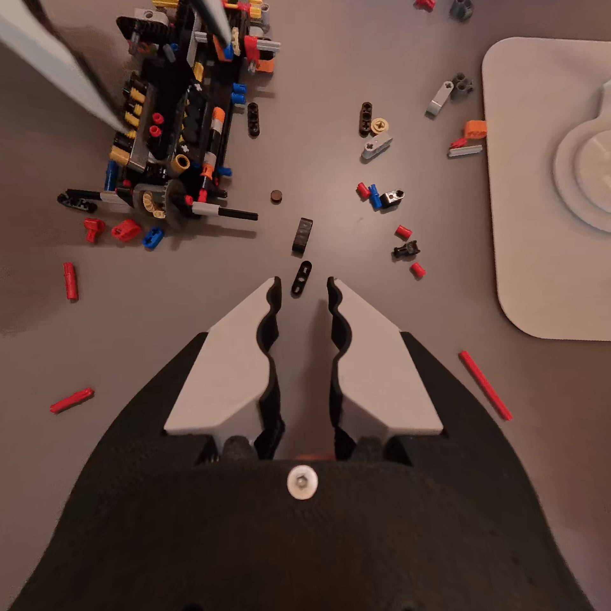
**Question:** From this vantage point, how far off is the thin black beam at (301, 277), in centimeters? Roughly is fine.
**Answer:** 17 cm

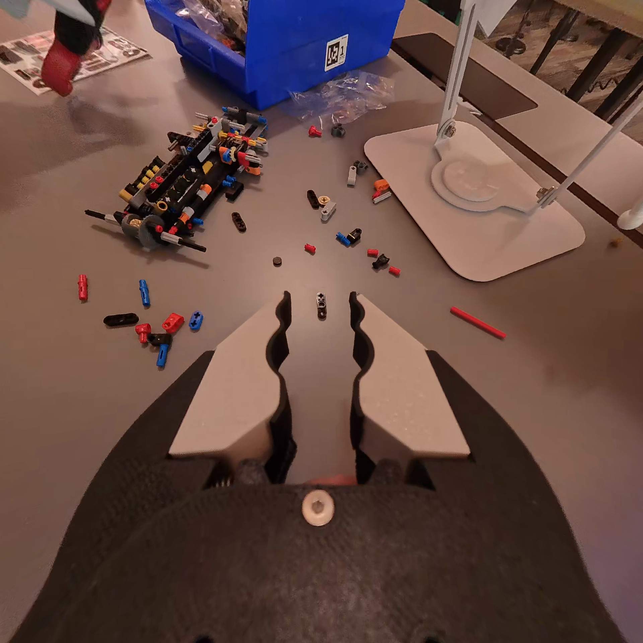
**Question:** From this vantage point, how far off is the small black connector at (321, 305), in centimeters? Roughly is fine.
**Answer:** 23 cm

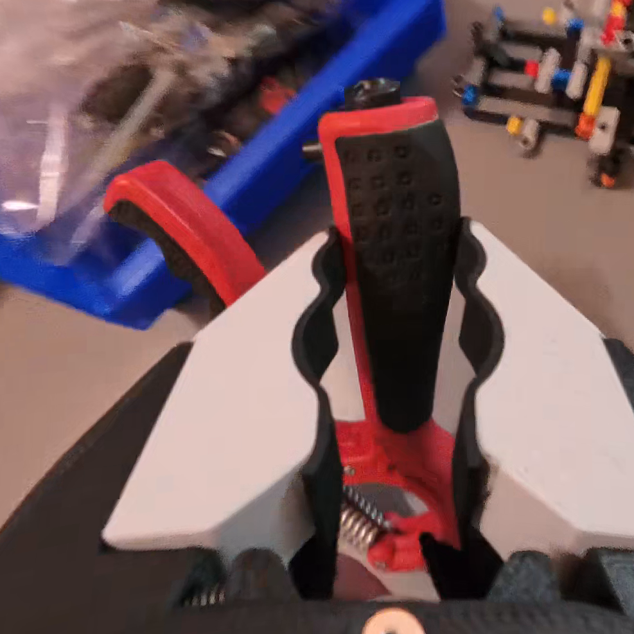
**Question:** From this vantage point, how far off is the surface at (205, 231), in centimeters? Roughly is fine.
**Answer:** 15 cm

